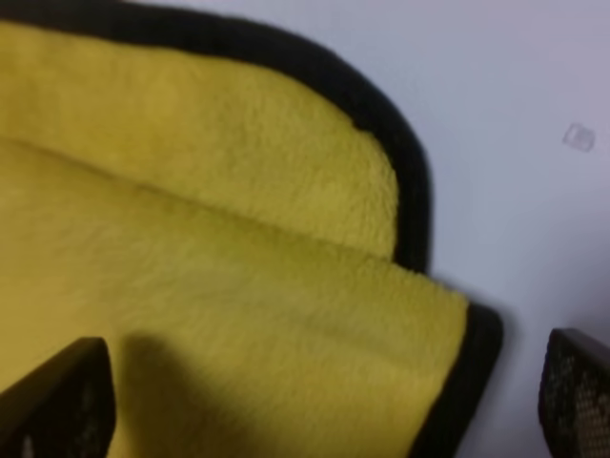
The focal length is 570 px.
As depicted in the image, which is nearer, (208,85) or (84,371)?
(84,371)

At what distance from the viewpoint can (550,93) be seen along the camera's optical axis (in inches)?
5.30

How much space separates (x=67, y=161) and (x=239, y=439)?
7.4 cm

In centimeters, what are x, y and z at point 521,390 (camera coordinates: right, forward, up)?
(5.4, 14.4, -3.9)

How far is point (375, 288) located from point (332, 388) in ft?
0.083

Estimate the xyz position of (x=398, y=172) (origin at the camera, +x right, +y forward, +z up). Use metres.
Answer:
(0.022, 0.131, 0.014)

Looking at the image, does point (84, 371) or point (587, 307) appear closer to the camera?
point (84, 371)

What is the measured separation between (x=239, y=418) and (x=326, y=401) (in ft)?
0.067

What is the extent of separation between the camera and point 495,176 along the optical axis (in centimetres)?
13.7

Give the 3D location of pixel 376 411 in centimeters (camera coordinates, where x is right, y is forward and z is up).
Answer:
(1.7, 13.2, -4.1)

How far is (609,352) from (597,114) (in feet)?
0.194

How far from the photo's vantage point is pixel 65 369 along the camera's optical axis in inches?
4.03

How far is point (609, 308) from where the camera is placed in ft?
0.465

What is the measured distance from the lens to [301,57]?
5.01 inches

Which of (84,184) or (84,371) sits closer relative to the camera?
(84,371)

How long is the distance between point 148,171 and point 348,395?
6.8 cm

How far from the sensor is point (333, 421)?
13.3 centimetres

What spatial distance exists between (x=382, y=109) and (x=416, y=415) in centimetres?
7.0

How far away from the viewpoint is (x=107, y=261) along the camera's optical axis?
129mm

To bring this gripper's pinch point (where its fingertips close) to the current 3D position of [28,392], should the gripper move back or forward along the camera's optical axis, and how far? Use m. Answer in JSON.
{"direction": "back", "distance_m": 0.025}

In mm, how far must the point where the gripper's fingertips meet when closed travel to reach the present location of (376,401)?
19

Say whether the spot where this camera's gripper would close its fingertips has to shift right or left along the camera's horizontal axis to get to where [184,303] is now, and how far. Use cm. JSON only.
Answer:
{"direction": "left", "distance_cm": 3.1}

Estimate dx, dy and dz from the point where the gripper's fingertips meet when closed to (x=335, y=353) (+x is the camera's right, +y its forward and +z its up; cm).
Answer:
(0.3, 1.1, 0.3)

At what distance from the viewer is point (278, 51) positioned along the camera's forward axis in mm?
127

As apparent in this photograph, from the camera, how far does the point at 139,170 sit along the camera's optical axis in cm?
13.0
